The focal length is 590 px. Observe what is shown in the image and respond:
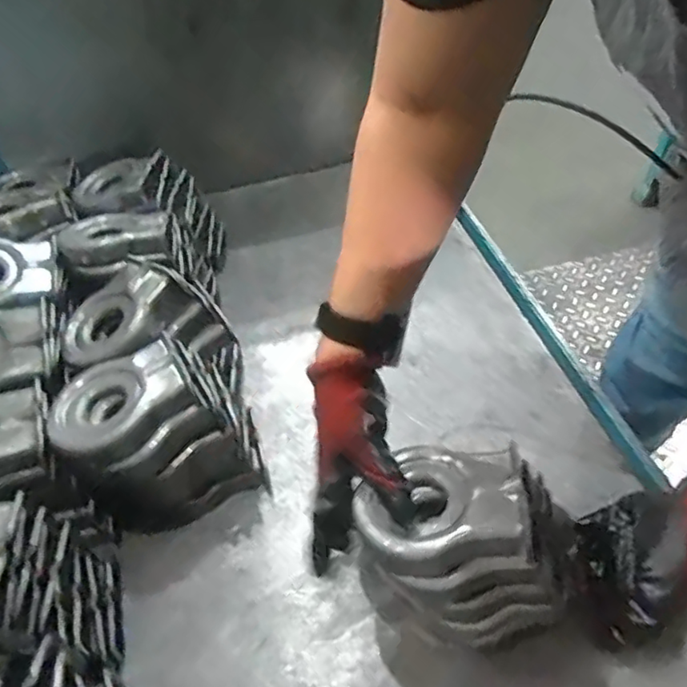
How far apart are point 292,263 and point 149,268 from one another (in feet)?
0.85

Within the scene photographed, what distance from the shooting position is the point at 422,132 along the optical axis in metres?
0.39

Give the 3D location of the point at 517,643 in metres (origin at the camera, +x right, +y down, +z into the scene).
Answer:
(0.140, 0.241, 0.471)

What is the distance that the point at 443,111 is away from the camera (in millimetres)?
378

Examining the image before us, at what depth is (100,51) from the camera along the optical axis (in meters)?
1.02

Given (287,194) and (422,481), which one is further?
(287,194)

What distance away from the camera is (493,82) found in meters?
0.36

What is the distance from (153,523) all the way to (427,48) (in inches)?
18.64

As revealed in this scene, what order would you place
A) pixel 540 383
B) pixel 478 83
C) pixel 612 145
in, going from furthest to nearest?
1. pixel 612 145
2. pixel 540 383
3. pixel 478 83

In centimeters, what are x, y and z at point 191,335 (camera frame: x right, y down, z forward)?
(-15.4, -0.8, 59.4)

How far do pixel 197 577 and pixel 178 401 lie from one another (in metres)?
0.17

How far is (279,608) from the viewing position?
0.51 metres

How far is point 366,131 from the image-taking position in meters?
0.40

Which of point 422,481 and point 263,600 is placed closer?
point 422,481

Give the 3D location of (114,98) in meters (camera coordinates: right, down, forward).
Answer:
(-0.427, -0.458, 1.095)

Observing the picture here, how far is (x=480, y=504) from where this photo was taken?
0.41 meters

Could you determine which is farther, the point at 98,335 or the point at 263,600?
the point at 98,335

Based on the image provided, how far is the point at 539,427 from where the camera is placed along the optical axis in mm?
602

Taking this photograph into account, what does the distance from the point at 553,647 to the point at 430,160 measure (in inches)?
15.44

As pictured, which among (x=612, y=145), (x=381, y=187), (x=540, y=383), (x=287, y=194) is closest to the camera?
(x=381, y=187)

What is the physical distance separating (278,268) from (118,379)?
0.34 meters

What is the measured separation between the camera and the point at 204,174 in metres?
0.92

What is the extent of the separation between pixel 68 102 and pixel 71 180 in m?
0.30
